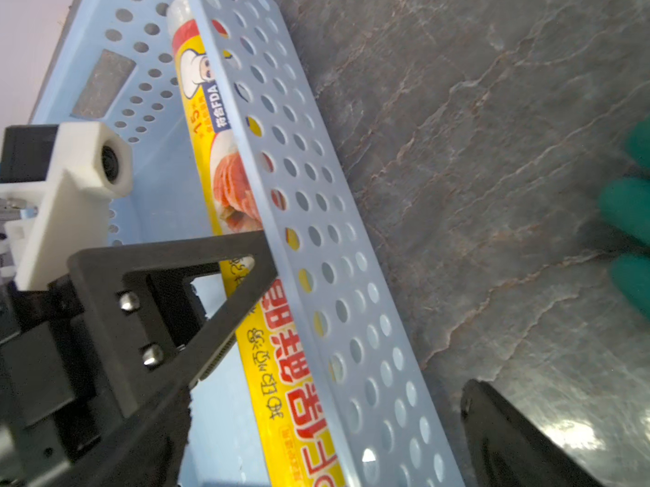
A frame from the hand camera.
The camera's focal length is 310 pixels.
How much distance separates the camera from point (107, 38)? ~17.0 cm
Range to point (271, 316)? ~12.7 cm
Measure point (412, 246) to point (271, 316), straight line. ~7.7 cm
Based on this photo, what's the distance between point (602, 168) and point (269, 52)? ~15.3 cm
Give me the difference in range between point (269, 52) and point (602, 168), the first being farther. ~4.0 cm
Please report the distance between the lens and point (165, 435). ~8.8 cm
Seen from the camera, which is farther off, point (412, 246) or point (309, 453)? point (412, 246)
